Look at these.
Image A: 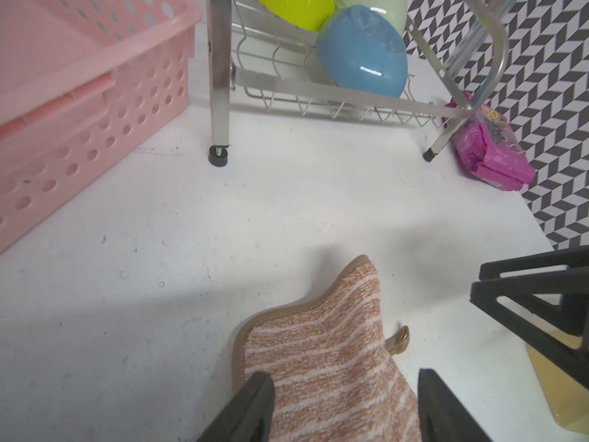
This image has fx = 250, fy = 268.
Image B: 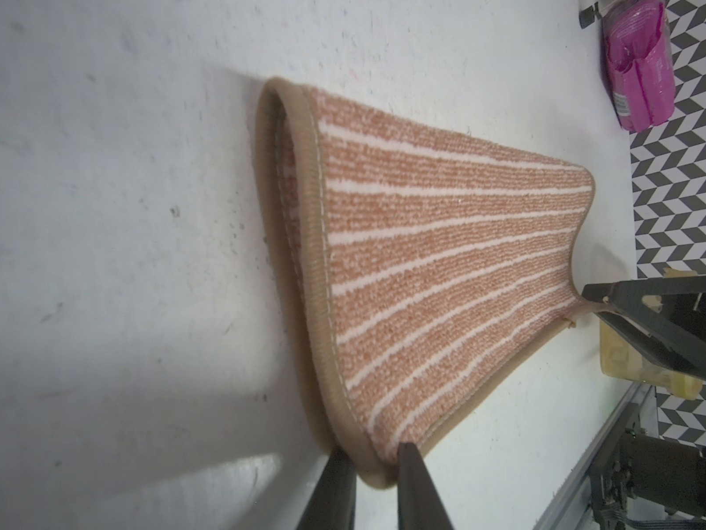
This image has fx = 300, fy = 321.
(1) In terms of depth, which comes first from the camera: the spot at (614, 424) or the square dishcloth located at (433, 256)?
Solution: The square dishcloth located at (433, 256).
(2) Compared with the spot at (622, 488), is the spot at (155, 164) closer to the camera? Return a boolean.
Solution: True
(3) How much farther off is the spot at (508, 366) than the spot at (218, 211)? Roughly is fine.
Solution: About 10cm.
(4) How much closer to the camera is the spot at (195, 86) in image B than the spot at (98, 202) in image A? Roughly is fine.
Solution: 11cm.
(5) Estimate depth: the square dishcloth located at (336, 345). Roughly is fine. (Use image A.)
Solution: About 19cm.
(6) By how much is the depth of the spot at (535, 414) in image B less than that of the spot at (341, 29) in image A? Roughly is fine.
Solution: 5cm.
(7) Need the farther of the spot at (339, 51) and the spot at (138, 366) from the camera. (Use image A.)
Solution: The spot at (339, 51).
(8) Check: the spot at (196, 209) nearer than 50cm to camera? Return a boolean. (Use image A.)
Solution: True
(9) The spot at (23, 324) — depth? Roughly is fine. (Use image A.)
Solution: About 15cm.
